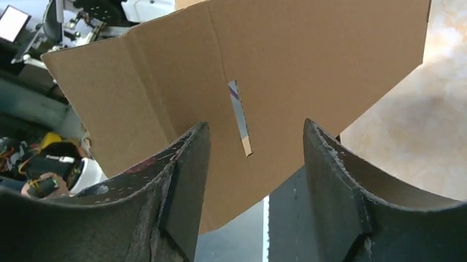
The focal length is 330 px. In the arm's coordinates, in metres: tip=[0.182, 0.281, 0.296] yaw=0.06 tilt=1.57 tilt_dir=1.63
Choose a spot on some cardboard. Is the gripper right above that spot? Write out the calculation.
Cardboard: pixel (310, 16)
Spot straight below the gripper: (459, 245)
Error right in the picture ≈ 0.033 m (measured in the arm's xy plane; from this camera angle, the point appears left of the landing spot)
Error up in the picture ≈ 0.057 m
Picture right, in the arm's axes = (cos(yaw), sin(yaw)) = (cos(0.06), sin(0.06)) = (0.998, 0.060)
Picture up, in the arm's axes = (-sin(yaw), cos(yaw)) = (-0.060, 0.998)
Move = error right × picture right + error up × picture up = 0.033 × (0.998, 0.060) + 0.057 × (-0.060, 0.998) = (0.030, 0.059) m
New position = tip + move = (0.182, 0.281) + (0.030, 0.059) = (0.212, 0.340) m
Distance to move = √(0.030² + 0.059²) = 0.066 m
Lined up (within 0.02 m)? 0.066 ≥ 0.02, so no
